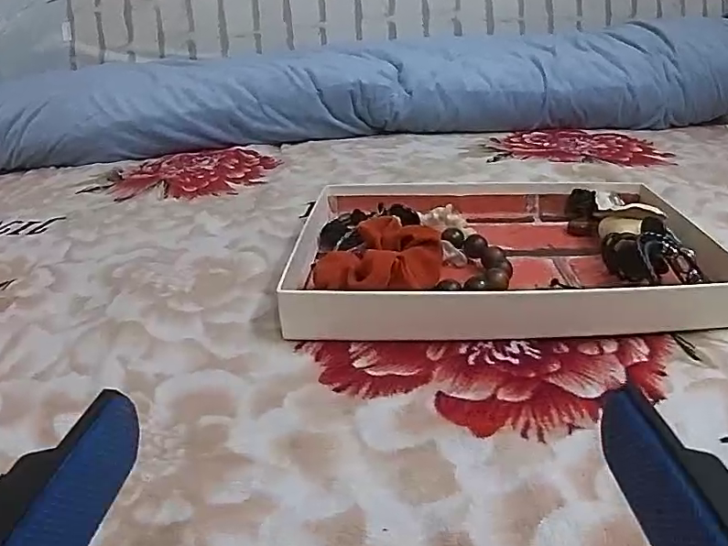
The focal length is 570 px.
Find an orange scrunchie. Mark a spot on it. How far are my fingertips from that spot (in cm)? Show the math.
Where the fingertips would meet: pixel (365, 383), depth ≈ 13.1 cm
Orange scrunchie: pixel (399, 257), depth ≈ 37.2 cm
Ahead = object depth − fingertip depth = 37.2 − 13.1 = 24.1 cm
Right of the fingertips ≈ 2.2 cm
Down from the fingertips ≈ -2.0 cm
Total distance = √(ahead² + right² + down²) = √(24.1² + 2.2² + (-2.0)²) = 24.3 cm
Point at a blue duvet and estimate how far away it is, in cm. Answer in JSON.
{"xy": [684, 71], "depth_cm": 89.9}
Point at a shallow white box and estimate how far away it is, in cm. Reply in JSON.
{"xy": [720, 302], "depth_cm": 32.5}
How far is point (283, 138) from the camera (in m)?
0.935
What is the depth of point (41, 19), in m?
1.209
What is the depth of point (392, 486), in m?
0.237
